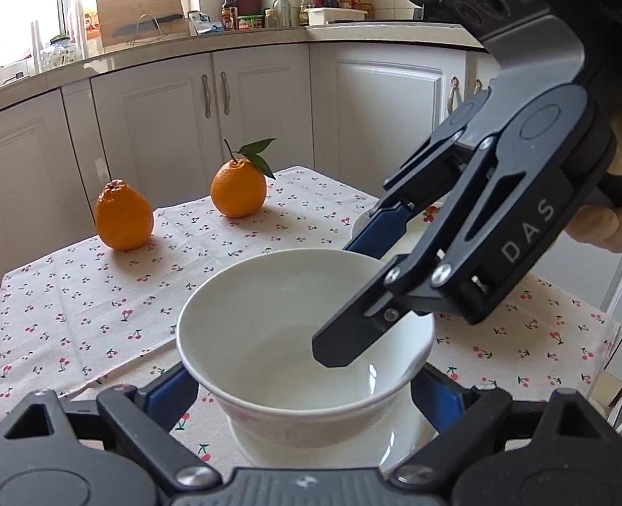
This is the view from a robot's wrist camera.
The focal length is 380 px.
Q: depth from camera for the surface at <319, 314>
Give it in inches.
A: 7.6 inches, roughly.
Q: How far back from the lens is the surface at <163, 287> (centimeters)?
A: 39.6 centimeters, roughly.
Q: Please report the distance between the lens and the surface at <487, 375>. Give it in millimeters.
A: Its depth is about 274 millimeters.
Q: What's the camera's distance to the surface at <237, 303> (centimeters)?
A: The surface at <237, 303> sits about 18.3 centimeters away.
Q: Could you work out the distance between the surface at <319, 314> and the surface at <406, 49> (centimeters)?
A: About 96.9 centimeters apart.
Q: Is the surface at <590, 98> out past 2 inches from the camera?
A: Yes
